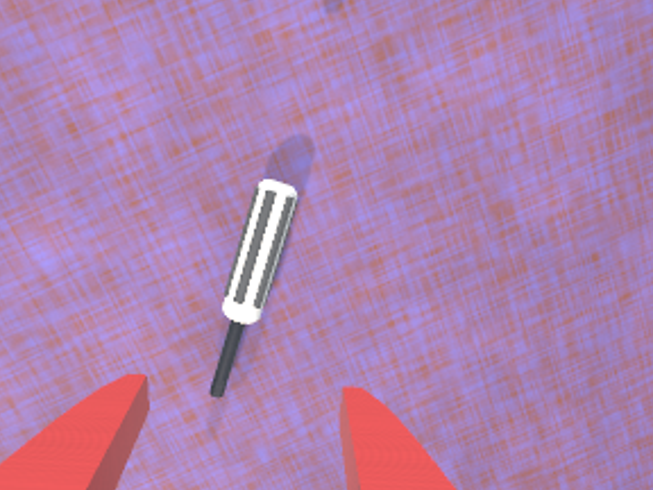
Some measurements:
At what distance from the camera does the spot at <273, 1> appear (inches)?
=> 10in
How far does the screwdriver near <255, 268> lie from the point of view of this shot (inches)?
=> 10in
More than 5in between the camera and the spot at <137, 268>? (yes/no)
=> Yes
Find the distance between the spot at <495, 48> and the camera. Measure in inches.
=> 11in
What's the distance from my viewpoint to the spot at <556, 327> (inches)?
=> 12in
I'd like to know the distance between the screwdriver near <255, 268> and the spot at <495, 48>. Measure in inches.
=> 6in
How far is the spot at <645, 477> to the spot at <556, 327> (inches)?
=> 5in
